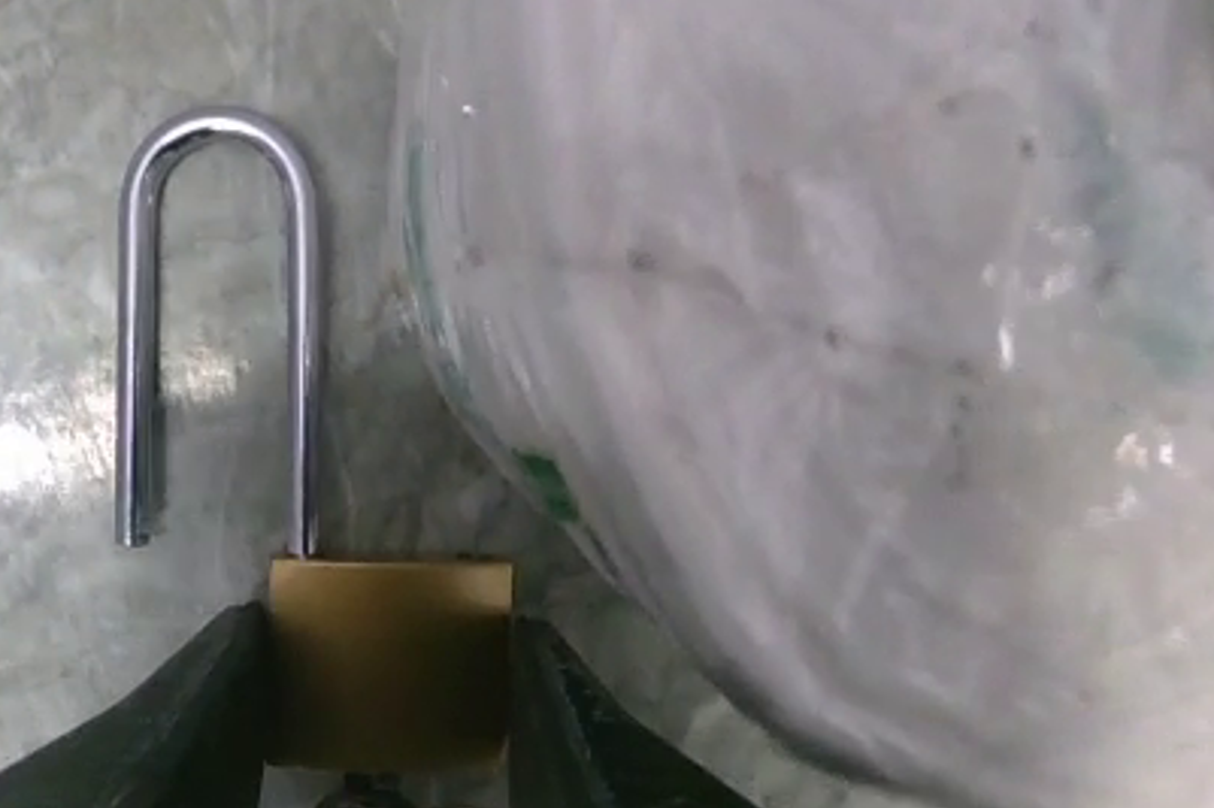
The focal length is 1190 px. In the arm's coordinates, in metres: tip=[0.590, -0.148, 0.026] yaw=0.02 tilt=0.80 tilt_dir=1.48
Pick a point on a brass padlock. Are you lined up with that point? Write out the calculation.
Brass padlock: pixel (389, 646)
Going straight down, the gripper lands at: (394, 641)
Gap right in the image ≈ -0.001 m
Gap up in the image ≈ 0.001 m
Image right, in the arm's axes = (cos(yaw), sin(yaw)) = (cos(0.02), sin(0.02)) = (1.000, 0.020)
Image up, in the arm's axes = (-sin(yaw), cos(yaw)) = (-0.020, 1.000)
Move = gap right * image right + gap up * image up = -0.001 * (1.000, 0.020) + 0.001 * (-0.020, 1.000) = (-0.001, 0.001) m
Target = tip + move = (0.590, -0.148) + (-0.001, 0.001) = (0.589, -0.147) m
Distance to move = sqrt((-0.001)^2 + 0.001^2) = 0.001 m
Lined up (within 0.02 m)? 0.001 < 0.02, so yes
